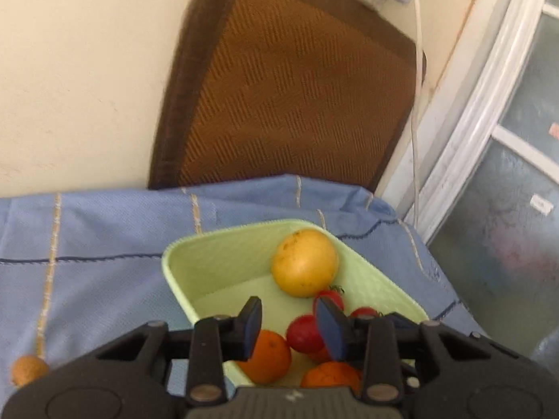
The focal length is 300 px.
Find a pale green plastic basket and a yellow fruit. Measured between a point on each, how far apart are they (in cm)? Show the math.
Pale green plastic basket: pixel (213, 272), depth ~ 23.9 cm
Yellow fruit: pixel (305, 261), depth ~ 24.4 cm
Gap across the image ~ 7.6 cm
Depth gap = 24.4 - 23.9 = 0.5 cm
Straight-line distance = sqrt(gap across the image**2 + depth gap**2) = sqrt(7.6**2 + 0.5**2) = 7.6 cm
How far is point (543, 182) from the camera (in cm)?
33.1
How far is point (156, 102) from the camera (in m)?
0.264
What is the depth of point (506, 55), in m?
0.338
